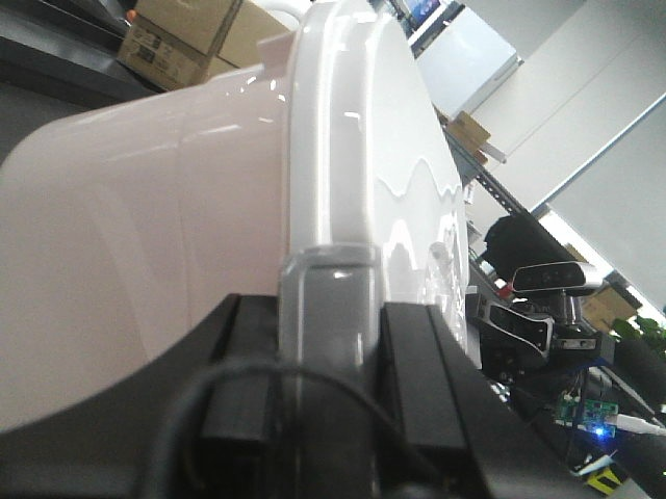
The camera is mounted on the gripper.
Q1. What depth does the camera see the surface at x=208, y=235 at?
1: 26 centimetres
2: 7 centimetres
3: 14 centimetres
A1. 3

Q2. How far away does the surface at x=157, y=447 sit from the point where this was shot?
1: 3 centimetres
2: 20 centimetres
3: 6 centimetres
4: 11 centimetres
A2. 3

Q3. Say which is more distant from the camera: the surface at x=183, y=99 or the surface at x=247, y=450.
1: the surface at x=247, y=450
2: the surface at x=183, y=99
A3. 2

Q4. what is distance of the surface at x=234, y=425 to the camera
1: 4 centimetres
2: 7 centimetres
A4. 2

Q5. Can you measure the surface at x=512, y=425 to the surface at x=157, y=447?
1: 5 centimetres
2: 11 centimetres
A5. 1

